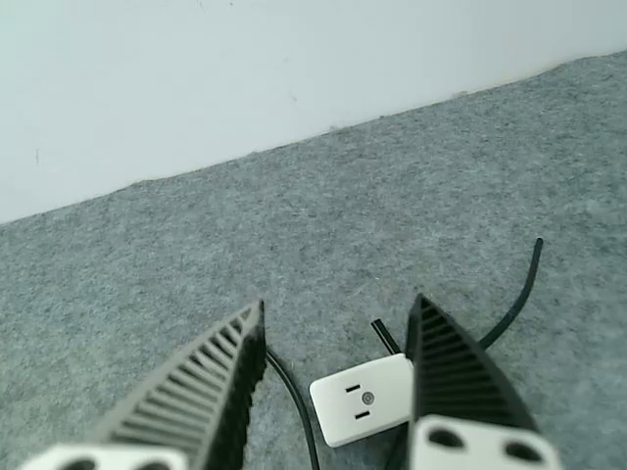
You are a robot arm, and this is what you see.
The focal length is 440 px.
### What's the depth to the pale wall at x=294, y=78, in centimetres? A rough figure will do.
Approximately 37 centimetres.

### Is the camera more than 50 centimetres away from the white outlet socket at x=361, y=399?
No

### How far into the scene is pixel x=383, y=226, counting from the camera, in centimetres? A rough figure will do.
It's roughly 31 centimetres from the lens.

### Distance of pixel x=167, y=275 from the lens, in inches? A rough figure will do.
About 12 inches.

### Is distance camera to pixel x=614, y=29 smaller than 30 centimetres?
No

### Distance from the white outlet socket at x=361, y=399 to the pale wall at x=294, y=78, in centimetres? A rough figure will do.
Roughly 27 centimetres.

